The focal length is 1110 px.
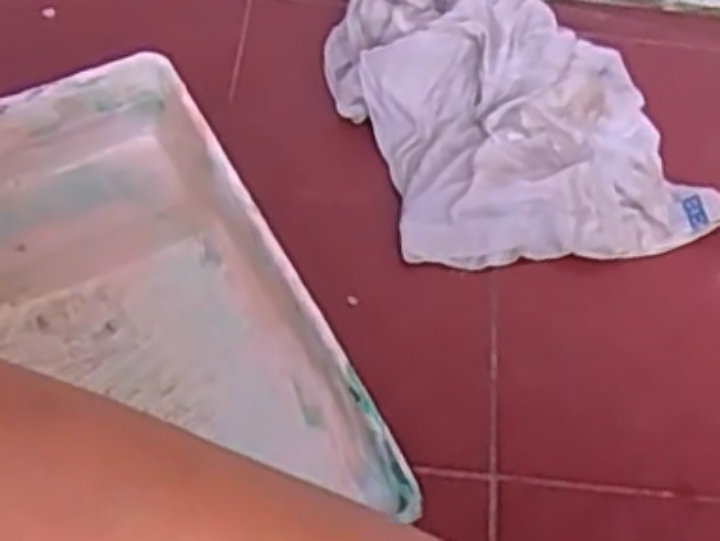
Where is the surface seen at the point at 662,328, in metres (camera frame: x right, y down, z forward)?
(0.202, 0.039, 0.736)

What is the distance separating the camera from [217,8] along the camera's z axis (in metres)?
0.85

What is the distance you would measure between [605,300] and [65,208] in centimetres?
36.6

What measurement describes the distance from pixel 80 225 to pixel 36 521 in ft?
1.62

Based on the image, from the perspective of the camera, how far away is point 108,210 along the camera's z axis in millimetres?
733

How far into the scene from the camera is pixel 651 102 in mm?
839

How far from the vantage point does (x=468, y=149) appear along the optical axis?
0.79m

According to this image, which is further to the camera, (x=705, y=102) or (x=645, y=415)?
(x=705, y=102)

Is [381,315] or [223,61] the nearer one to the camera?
[381,315]

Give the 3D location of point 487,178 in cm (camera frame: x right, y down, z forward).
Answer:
(8.9, -6.5, 77.2)

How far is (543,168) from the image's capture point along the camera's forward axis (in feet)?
2.55

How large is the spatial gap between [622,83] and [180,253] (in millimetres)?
372

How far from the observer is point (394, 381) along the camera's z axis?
0.71 meters

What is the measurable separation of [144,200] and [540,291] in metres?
0.27

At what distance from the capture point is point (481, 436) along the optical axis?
69.6 centimetres

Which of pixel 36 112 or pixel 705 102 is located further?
pixel 705 102

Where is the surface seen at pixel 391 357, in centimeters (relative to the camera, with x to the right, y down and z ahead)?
(2.0, 5.6, 71.1)

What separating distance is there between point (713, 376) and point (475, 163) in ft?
0.71

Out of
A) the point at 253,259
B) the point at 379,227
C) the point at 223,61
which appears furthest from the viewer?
the point at 223,61

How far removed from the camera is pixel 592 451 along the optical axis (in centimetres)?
69.7

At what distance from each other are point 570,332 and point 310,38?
0.30m

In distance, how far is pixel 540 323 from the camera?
730mm

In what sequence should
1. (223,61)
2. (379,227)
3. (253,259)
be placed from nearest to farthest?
(253,259)
(379,227)
(223,61)
